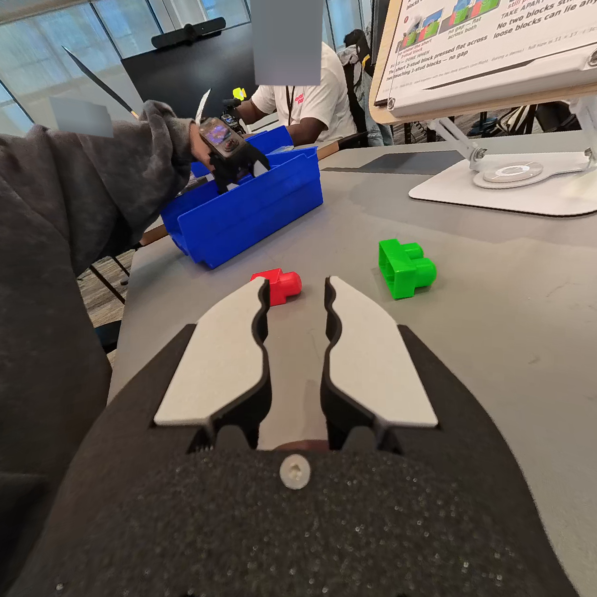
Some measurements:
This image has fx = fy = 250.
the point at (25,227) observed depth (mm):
298
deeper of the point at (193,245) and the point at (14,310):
point at (193,245)
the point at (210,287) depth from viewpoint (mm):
390
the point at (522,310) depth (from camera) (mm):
192
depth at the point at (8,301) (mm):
250
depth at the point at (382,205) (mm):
418
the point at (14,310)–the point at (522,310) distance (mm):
459
